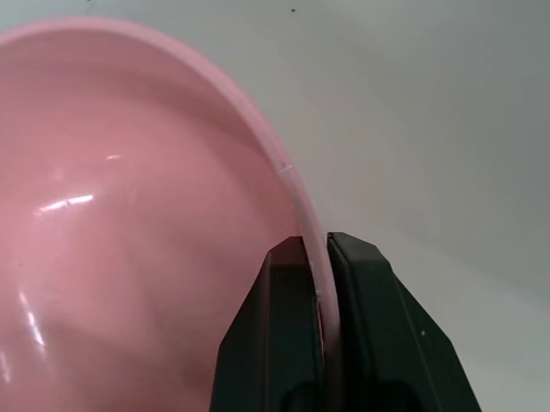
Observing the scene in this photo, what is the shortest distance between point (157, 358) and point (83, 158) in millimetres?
63

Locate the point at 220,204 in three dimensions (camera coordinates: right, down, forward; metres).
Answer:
(-0.015, 0.000, 0.118)

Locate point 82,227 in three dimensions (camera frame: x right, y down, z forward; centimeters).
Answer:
(-6.0, 0.7, 13.4)

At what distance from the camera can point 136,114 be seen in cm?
11.5

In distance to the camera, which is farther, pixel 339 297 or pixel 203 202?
pixel 203 202

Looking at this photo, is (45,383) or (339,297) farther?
(45,383)

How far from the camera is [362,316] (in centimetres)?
6.4

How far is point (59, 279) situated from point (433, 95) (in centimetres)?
13.2

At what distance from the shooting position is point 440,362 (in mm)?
61

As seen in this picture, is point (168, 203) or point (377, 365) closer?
point (377, 365)

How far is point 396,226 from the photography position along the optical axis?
131 millimetres

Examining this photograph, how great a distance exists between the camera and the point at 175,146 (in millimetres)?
119

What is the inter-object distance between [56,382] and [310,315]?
110mm

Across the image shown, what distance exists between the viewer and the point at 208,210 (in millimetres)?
119

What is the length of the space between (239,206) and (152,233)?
3.0cm

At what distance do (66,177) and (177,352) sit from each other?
0.207ft

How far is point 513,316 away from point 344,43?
0.329 feet

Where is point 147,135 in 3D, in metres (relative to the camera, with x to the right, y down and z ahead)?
(-0.035, -0.019, 0.119)

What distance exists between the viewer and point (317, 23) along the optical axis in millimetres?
153

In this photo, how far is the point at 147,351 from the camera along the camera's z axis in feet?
0.418

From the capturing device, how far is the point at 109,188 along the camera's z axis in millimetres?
130
